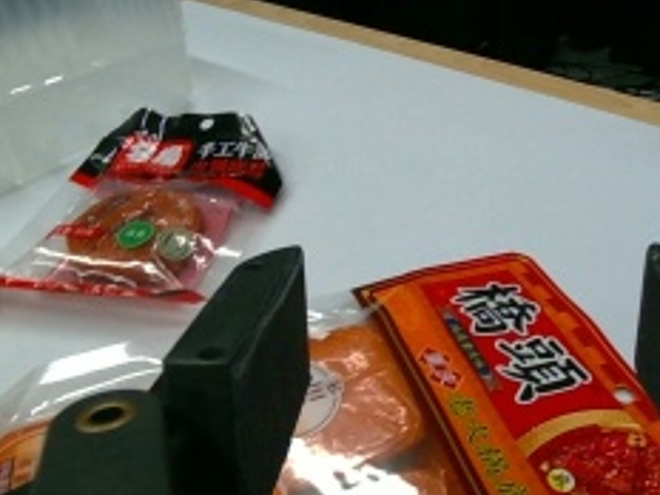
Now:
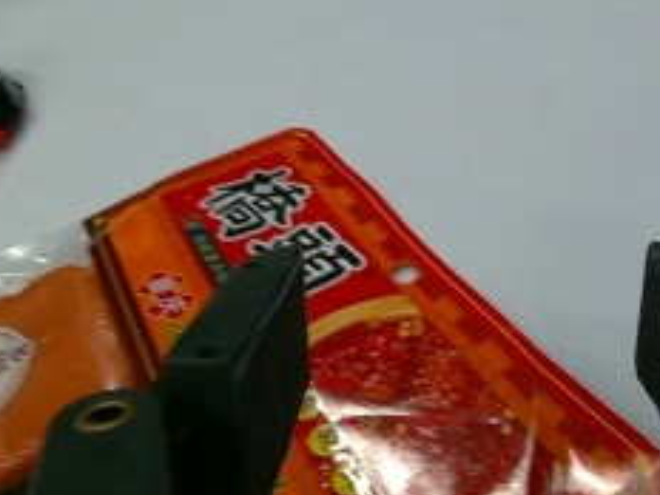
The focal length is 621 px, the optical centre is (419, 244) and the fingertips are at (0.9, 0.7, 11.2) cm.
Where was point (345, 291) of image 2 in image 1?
[578, 398]
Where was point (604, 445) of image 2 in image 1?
out of view
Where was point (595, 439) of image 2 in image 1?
out of view
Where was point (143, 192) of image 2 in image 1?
[401, 277]
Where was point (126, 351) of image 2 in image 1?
[418, 405]
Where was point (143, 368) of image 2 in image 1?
[436, 422]
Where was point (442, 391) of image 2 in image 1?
out of view
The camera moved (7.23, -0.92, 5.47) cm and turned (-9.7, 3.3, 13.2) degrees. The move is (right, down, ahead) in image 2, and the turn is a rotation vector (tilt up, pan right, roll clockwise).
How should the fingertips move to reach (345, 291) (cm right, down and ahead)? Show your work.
In image 1: (578, 398)
Lens distortion: small
Without the rotation = (578, 398) rotated by (9.7, -3.3, -13.2) degrees = (555, 255)
Shift in x = 555 − 345 = 210 px
Pixels from centre = 555 − 419 = 136 px
Depth = (focal length × move right − pixels from centre × move ahead) ÷ shift = (621 × 7.23 − 136 × 5.47) ÷ 210 = (4489.83 − 743.92) ÷ 210 = 3745.91 ÷ 210 = 17.8 cm
Right of the camera = (x − centre x) × depth ÷ focal length = (345 − 419) × 17.8 ÷ 621 = -2.1 cm
Down from the camera = (y − centre y) × depth ÷ focal length = (291 − 244) × 17.8 ÷ 621 = 1.3 cm
From the fingertips = (right, down, depth) − fingertips = (-2.1, 1.3, 17.8) − (0.9, 0.7, 11.2) = (-3.0, 0.6, 6.6) cm
Is that point where the fingertips would close? no
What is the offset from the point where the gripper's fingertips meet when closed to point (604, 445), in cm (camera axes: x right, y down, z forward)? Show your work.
In image 1: out of view, so can't triangulate
Depth by eye ≈ 13.3 cm
Right of the camera = (x − centre x) × depth ÷ focal length = (604 − 419) × 13.3 ÷ 621 = 4.0 cm
Down from the camera = (y − centre y) × depth ÷ focal length = (445 − 244) × 13.3 ÷ 621 = 4.3 cm
From the fingertips = (right, down, depth) − fingertips = (4.0, 4.3, 13.3) − (0.9, 0.7, 11.2) = (3.1, 3.6, 2.1) cm
Is that point where the fingertips would close? no
